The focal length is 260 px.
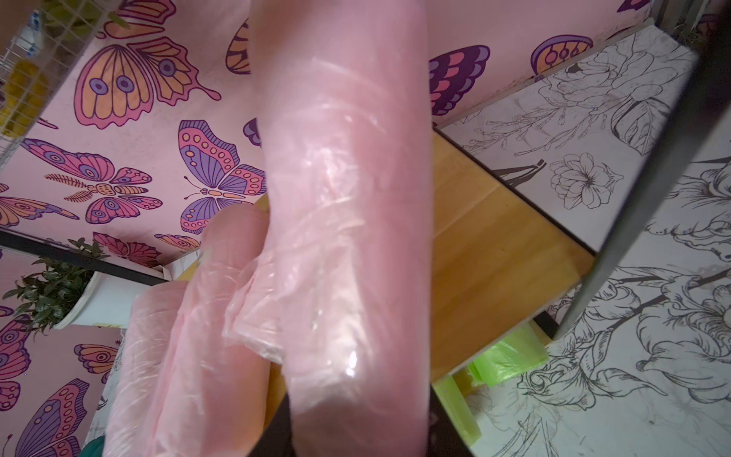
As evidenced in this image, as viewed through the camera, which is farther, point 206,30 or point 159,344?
point 206,30

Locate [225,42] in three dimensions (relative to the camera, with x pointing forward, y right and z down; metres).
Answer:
(0.323, -0.167, -0.213)

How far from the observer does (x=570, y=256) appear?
107 millimetres

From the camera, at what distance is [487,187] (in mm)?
137

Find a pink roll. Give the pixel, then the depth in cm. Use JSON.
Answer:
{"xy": [347, 198], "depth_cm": 5.5}

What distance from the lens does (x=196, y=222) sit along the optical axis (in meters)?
0.60

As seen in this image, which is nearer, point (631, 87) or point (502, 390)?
point (502, 390)

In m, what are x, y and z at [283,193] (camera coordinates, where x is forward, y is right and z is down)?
(0.061, -0.018, -0.007)

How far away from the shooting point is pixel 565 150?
29.4 centimetres

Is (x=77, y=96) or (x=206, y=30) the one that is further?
(x=77, y=96)

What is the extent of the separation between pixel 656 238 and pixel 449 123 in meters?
0.27

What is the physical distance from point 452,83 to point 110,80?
18.94 inches

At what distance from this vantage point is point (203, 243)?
165 mm

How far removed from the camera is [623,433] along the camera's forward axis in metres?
0.19

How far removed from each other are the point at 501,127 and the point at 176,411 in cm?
41.3

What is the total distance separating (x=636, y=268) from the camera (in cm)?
22.4

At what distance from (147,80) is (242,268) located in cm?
36.6

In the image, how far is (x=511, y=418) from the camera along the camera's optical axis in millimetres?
225
